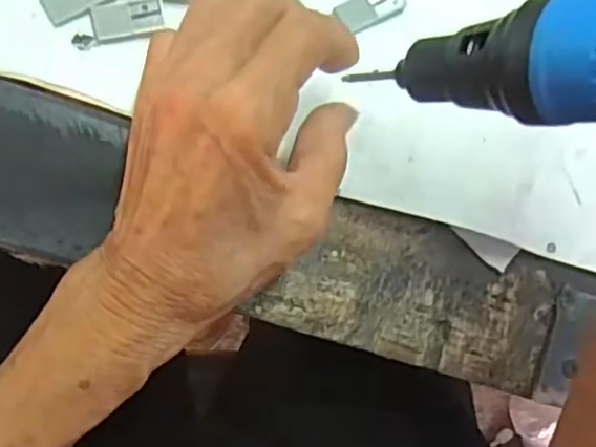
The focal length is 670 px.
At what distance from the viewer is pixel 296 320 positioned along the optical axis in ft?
0.906

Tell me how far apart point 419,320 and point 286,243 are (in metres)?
0.099

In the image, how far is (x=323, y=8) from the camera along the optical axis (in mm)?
284

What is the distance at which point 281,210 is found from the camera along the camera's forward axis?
214mm

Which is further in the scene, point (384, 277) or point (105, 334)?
point (384, 277)

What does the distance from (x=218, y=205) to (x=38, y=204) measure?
82 millimetres

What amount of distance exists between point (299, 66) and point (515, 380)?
0.579 feet

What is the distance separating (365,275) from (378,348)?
0.103 ft

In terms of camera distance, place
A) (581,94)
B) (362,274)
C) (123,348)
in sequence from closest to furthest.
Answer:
1. (581,94)
2. (123,348)
3. (362,274)

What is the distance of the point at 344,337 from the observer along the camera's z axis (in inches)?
11.06

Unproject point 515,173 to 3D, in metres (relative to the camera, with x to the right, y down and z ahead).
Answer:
(0.090, -0.020, 0.301)

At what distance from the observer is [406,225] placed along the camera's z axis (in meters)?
0.292

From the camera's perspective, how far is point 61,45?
0.253 m

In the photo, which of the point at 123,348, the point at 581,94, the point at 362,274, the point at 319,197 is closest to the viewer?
the point at 581,94

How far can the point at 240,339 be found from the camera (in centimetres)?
47.0

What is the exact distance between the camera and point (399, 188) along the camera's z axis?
284 mm

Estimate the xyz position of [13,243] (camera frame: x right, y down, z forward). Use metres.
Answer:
(-0.105, 0.007, 0.236)

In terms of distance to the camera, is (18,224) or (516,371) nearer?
(18,224)

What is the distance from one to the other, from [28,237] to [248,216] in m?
0.089

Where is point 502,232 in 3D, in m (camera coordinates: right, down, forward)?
(0.084, 0.005, 0.296)

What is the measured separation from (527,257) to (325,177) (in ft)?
0.393

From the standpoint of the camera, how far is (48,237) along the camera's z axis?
0.237 metres

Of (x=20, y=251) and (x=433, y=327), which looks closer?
(x=20, y=251)
